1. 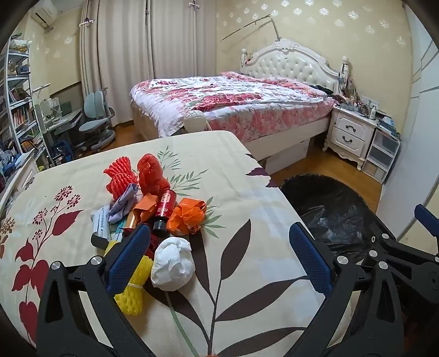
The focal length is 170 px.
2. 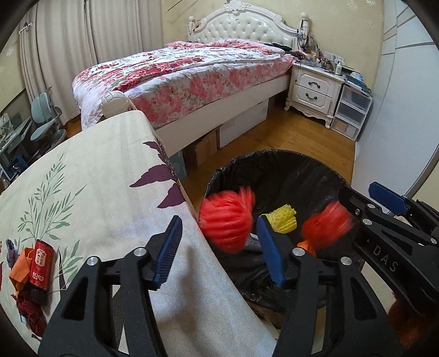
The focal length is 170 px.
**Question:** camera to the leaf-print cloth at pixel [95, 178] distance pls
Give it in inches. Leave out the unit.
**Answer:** 6.9

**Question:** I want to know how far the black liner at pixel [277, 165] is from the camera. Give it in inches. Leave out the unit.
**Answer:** 12.4

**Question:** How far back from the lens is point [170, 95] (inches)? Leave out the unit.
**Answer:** 23.9

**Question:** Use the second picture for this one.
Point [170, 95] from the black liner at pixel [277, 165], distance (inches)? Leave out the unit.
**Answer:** 20.7

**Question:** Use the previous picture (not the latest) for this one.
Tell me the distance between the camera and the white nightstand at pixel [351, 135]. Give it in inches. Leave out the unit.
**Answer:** 53.4

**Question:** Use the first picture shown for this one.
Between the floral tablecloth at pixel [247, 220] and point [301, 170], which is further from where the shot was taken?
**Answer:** point [301, 170]

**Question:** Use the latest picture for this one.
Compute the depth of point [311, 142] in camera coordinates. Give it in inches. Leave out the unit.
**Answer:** 50.8

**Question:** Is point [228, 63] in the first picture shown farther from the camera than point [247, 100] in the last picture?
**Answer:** yes

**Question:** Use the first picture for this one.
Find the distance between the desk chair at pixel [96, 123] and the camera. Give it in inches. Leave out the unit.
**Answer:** 69.6

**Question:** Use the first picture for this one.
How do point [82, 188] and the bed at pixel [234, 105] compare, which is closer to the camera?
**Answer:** point [82, 188]

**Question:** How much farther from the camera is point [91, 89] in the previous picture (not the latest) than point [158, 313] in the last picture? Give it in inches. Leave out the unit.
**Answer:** 68.2

